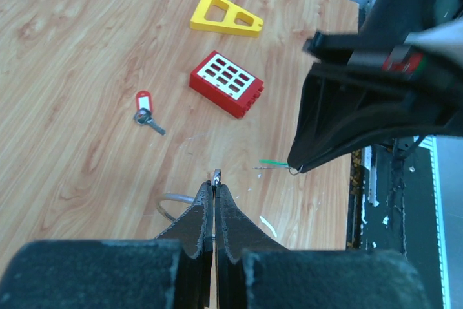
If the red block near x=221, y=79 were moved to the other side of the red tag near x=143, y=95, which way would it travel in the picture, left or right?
Left
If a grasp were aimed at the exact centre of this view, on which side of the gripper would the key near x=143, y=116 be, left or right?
Left
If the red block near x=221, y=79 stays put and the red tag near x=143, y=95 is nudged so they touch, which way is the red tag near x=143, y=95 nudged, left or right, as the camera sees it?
Right
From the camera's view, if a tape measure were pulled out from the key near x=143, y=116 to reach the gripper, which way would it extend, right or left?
Right
